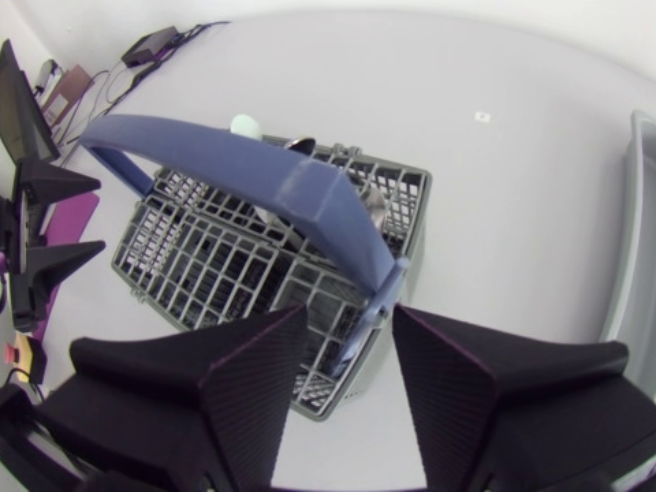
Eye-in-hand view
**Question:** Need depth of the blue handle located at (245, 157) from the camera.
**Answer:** Depth: 8.2 centimetres.

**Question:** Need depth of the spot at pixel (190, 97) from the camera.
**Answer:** Depth: 51.6 centimetres.

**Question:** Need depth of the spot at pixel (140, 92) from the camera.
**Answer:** Depth: 63.8 centimetres.

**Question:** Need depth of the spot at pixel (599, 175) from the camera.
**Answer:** Depth: 24.3 centimetres.

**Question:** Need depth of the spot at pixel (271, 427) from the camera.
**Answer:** Depth: 9.5 centimetres.

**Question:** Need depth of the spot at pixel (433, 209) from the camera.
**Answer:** Depth: 28.8 centimetres.

